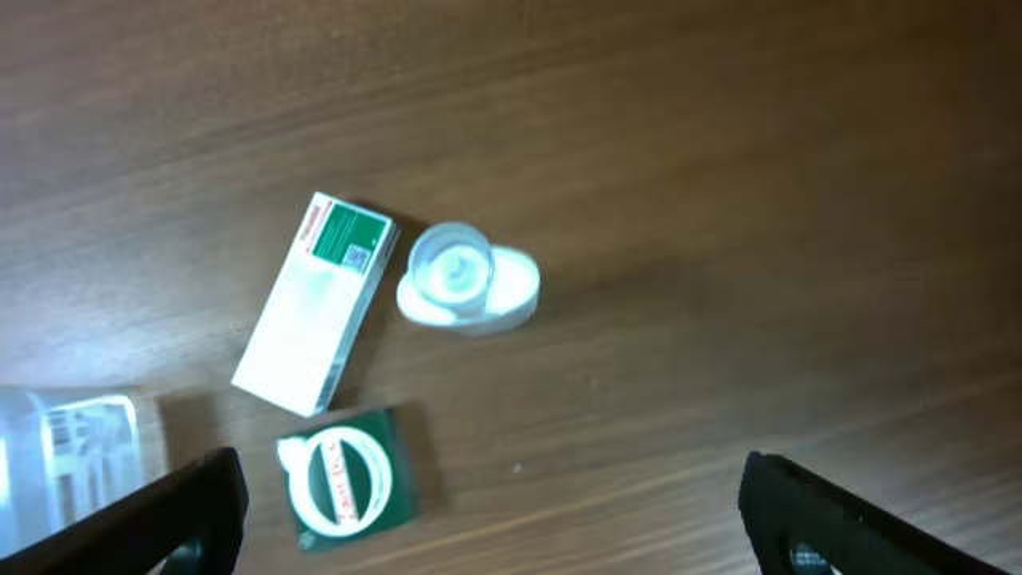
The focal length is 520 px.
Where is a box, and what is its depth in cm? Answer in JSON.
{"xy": [345, 238], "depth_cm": 29.7}
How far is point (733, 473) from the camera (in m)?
0.294
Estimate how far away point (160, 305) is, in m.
0.322
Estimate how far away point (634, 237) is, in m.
0.316
